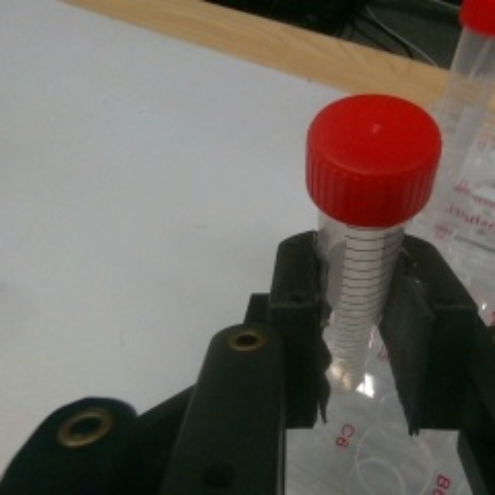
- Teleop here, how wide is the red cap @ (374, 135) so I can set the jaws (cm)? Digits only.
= 1.6
